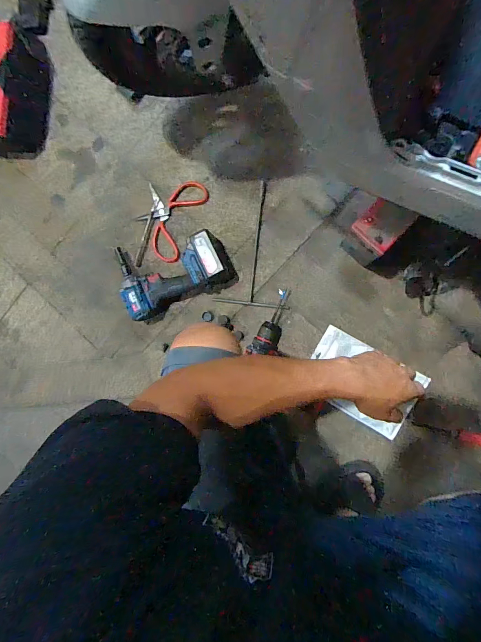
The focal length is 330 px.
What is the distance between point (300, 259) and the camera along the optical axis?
747mm

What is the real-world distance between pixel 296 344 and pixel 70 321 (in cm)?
56.5

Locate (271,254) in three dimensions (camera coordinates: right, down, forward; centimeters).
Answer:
(7.1, -15.3, 75.6)

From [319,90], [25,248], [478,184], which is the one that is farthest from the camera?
[25,248]

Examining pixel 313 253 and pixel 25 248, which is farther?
pixel 25 248

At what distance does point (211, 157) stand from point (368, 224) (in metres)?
0.41

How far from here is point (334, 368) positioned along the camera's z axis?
0.40m

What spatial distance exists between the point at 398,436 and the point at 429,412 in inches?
3.39

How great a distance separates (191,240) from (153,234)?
0.430 feet

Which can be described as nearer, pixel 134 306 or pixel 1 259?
pixel 134 306

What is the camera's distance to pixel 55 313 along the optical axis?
83.6 cm

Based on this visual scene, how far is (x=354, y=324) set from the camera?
0.73 meters

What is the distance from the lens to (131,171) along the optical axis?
2.649 ft

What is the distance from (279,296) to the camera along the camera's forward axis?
0.75 m

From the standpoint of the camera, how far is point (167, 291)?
76.9 cm

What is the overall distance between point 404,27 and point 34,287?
890 mm

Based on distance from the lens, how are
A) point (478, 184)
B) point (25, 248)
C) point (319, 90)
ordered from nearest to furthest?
point (478, 184), point (319, 90), point (25, 248)

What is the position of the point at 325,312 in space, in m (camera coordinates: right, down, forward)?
(0.191, -0.020, 0.737)

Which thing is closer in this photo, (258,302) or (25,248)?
(258,302)

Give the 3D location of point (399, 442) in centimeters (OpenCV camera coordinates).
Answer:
(34.4, 26.2, 71.3)

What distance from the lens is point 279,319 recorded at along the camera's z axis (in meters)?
0.75

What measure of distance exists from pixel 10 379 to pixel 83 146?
25.21 inches

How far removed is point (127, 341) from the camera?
81.5cm
